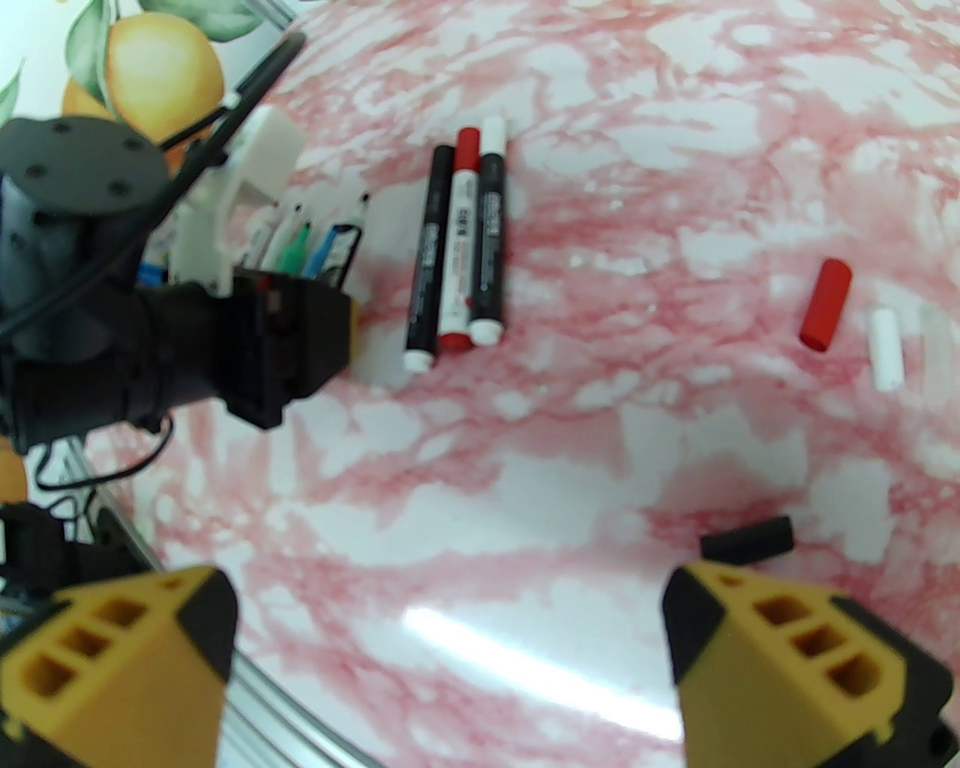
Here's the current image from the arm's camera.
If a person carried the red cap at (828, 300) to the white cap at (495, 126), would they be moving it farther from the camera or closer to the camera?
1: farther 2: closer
1
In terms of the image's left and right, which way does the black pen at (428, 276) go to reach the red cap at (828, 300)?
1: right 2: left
1
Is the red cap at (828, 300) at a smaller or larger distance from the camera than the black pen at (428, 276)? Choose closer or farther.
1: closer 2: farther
1
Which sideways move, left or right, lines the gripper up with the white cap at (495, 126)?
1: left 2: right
2
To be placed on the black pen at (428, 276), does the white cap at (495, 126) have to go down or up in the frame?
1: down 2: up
1
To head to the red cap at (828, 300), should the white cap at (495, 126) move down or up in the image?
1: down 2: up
1
